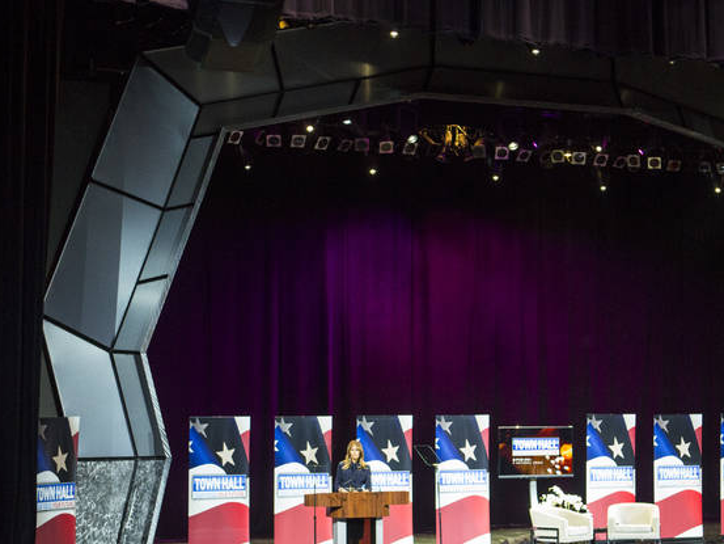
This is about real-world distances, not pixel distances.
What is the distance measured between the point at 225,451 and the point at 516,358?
576 cm

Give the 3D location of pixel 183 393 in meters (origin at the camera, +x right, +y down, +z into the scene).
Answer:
(-2.24, 1.54, 16.65)

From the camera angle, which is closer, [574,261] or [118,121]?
[118,121]

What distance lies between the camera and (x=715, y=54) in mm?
14141

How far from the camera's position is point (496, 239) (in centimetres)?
1844

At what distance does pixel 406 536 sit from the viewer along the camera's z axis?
47.8 ft

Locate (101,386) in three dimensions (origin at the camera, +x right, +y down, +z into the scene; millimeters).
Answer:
(-2725, 1198, 13923)

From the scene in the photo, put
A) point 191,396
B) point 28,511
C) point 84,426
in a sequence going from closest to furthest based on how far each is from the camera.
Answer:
point 28,511, point 84,426, point 191,396

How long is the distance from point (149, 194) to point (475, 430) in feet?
15.1

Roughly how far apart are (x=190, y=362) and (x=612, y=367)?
20.3 feet

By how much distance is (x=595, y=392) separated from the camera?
18782 mm

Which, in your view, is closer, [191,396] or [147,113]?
[147,113]

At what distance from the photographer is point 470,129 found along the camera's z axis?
55.1 feet

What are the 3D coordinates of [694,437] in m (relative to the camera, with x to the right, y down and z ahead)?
(4.22, 2.10, 16.30)

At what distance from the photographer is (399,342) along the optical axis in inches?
703

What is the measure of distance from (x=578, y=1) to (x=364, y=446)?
17.4ft

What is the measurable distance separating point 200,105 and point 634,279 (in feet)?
25.1

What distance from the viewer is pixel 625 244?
18.9 metres

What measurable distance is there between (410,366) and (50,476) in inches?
265

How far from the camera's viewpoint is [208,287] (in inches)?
665

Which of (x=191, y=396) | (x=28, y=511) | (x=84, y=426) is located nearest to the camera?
(x=28, y=511)

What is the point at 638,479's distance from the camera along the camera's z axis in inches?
753
